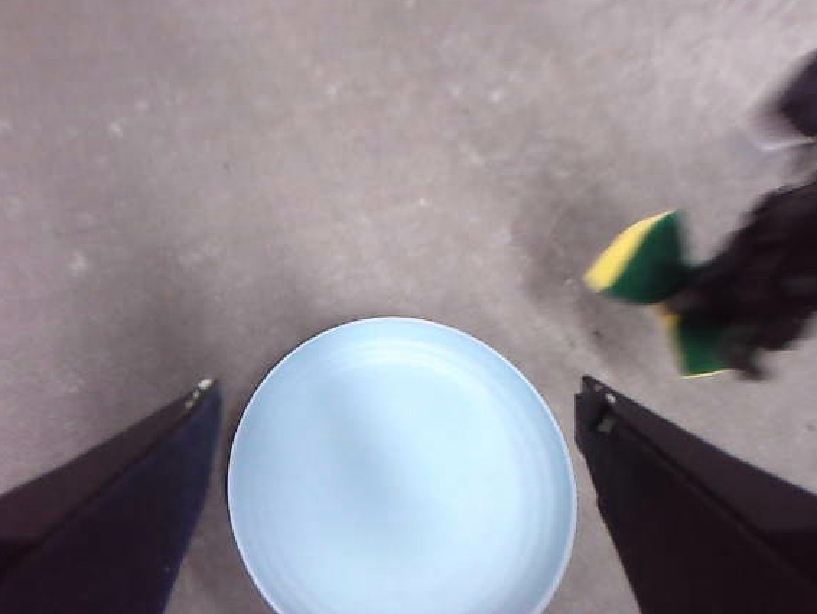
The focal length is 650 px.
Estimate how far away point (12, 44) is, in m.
0.551
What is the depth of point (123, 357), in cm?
41.1
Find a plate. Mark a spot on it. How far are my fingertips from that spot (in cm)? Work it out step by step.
Where the fingertips would meet: at (399, 401), depth ≈ 13.3 cm
Plate: at (403, 477), depth ≈ 39.6 cm
Ahead = object depth − fingertip depth = 39.6 − 13.3 = 26.3 cm
Right of the fingertips ≈ 0.2 cm
Down from the fingertips ≈ 9.9 cm
Distance = √(ahead² + right² + down²) = √(26.3² + 0.2² + 9.9²) = 28.1 cm
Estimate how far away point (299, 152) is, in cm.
54.5
